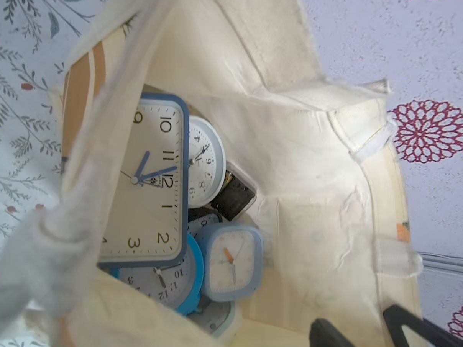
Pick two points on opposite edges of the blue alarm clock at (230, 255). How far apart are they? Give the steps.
True size ≈ 8.3 cm
Edges: (227, 223), (236, 299)
Size in the image = √((236 − 227)² + (299 − 223)²) = 77 px
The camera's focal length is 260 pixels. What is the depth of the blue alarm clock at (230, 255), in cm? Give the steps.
Distance = focal length × true size ÷ size in the image = 260 × 8.3 ÷ 77 = 28.0 cm
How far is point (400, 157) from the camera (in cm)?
65.8
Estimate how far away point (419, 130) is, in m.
0.584
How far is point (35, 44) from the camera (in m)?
0.287
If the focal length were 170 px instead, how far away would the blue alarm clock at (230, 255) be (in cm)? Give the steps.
Distance = focal length × true size ÷ size in the image = 170 × 8.3 ÷ 77 = 18.3 cm
